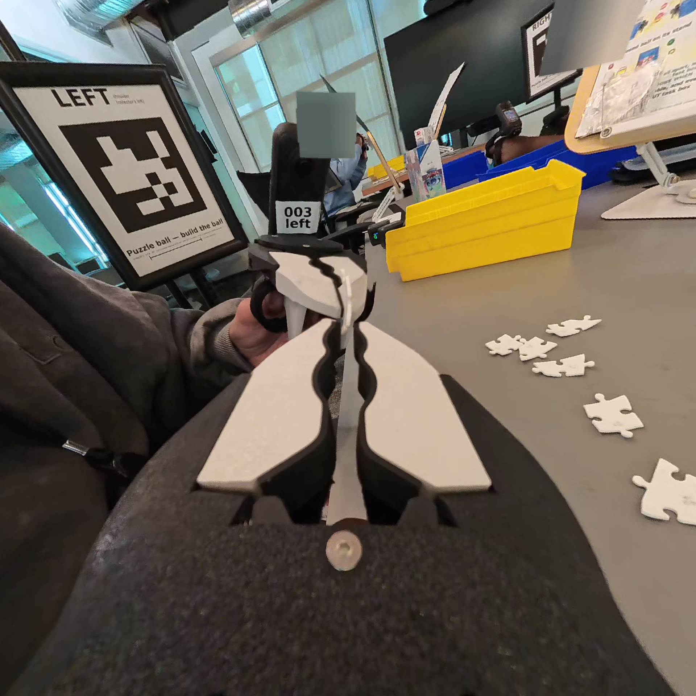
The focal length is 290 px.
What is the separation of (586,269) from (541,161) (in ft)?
2.179

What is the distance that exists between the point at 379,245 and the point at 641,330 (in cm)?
76.5

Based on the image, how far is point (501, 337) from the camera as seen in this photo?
0.323m

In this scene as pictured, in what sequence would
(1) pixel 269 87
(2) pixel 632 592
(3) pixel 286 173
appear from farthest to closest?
(1) pixel 269 87, (3) pixel 286 173, (2) pixel 632 592

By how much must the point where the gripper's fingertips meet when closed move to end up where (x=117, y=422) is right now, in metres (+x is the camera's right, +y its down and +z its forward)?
(-0.219, 0.081, 0.135)

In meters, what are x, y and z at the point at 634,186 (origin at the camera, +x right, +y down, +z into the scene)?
(0.560, -0.315, 0.572)

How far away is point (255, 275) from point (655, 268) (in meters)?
4.763

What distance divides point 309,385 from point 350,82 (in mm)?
5575

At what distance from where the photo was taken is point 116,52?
9.453 feet

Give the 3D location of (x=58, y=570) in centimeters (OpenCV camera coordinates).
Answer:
(-17.2, 13.2, 17.3)

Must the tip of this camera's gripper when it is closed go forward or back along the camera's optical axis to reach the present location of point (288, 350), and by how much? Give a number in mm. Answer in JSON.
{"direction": "back", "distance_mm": 38}

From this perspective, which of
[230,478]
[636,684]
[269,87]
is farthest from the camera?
[269,87]

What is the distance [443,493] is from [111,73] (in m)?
0.708

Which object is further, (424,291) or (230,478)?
(424,291)

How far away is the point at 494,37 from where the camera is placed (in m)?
2.663

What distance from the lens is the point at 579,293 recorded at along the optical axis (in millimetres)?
346

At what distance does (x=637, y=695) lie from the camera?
0.039 metres

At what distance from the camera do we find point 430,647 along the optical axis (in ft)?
0.130

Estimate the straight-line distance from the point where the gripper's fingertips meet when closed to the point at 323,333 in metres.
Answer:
0.031

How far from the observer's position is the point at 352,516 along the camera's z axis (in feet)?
0.700

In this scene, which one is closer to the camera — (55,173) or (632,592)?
(632,592)

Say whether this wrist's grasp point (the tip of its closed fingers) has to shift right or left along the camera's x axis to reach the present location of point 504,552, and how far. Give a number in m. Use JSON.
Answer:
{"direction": "right", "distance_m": 0.027}

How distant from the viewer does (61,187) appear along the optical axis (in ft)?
1.385

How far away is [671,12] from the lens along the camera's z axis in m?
0.366

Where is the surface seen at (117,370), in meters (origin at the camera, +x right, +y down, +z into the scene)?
(-0.234, 0.023, 0.298)

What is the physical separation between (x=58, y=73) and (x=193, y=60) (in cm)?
498.9

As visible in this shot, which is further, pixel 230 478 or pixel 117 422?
pixel 117 422
